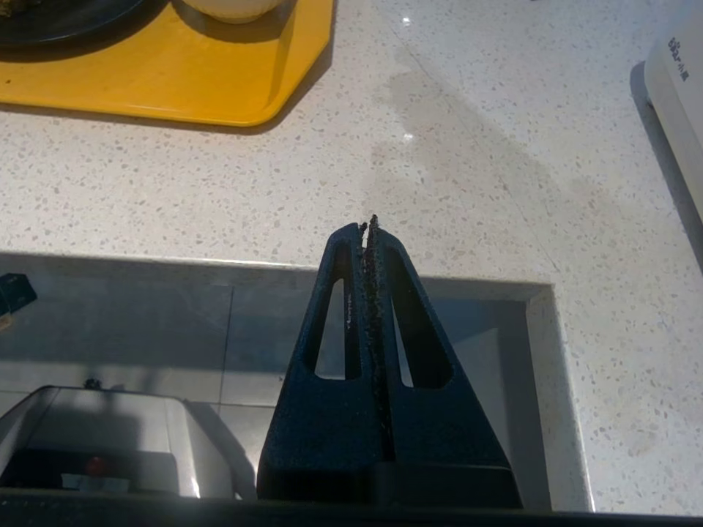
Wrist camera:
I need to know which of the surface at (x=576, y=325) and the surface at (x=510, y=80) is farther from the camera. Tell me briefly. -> The surface at (x=510, y=80) sits farther back.
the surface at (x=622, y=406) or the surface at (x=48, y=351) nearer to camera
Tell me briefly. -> Pretty sure it's the surface at (x=622, y=406).
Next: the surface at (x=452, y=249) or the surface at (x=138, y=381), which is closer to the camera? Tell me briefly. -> I'd say the surface at (x=452, y=249).
